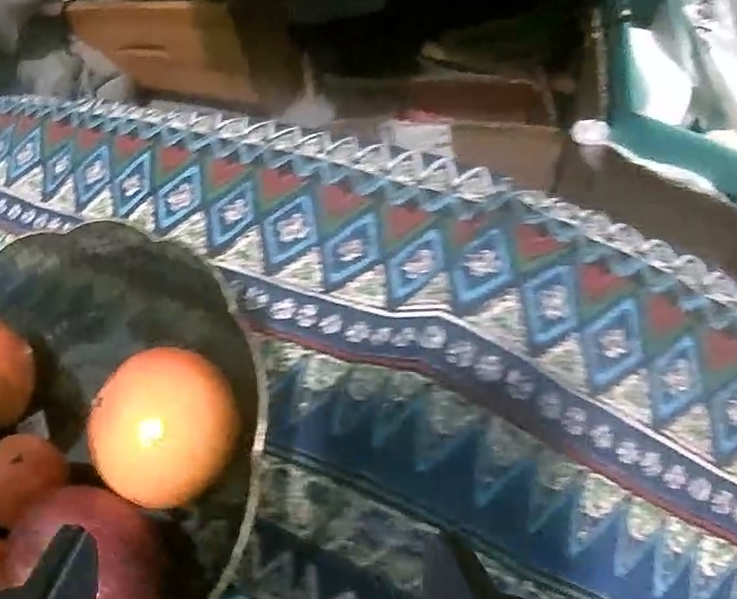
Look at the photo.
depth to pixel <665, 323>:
24 cm
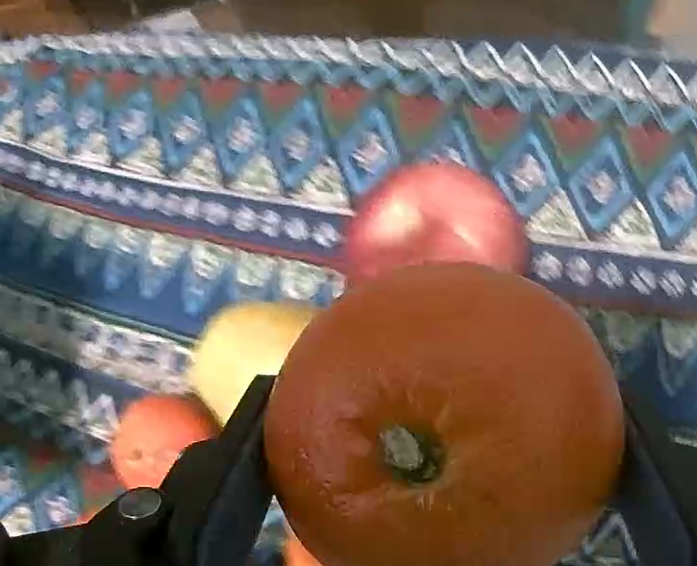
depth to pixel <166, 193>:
30 cm
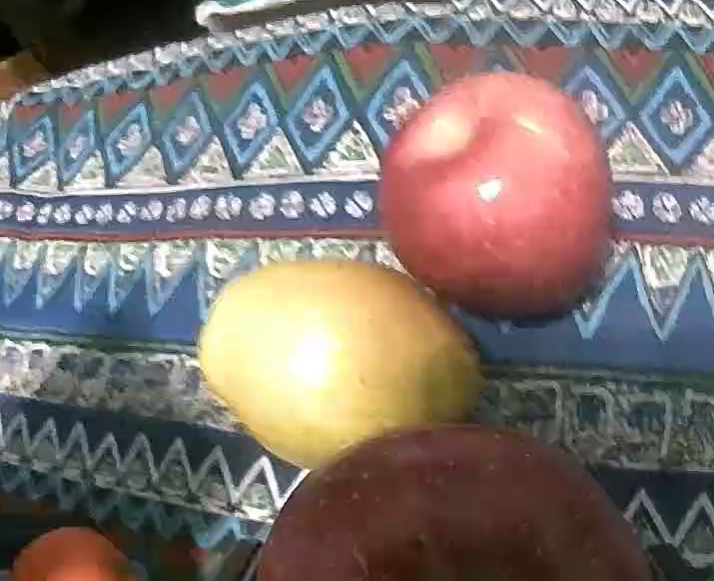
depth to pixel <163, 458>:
22 cm
